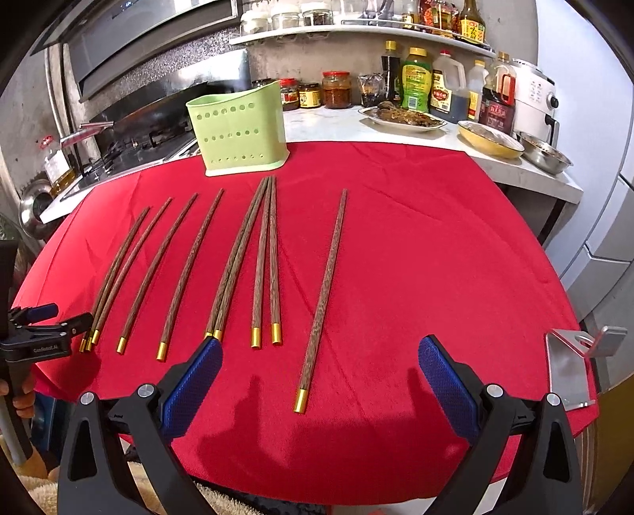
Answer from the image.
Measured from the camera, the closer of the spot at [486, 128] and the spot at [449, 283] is the spot at [449, 283].
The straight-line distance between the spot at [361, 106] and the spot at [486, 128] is 42 cm.
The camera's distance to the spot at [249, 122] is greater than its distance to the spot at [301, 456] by 18 cm.
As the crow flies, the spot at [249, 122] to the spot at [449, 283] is 33 cm.
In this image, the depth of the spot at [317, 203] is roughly 28 cm.
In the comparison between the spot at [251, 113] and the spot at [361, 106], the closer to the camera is the spot at [251, 113].
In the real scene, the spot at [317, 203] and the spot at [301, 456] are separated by 25 cm, point to point.
